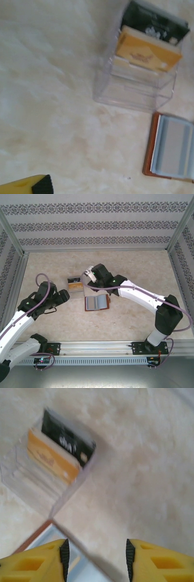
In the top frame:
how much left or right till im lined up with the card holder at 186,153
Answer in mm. Just about 107 mm right.
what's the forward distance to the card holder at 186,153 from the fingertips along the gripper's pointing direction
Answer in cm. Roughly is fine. Looks like 20 cm.
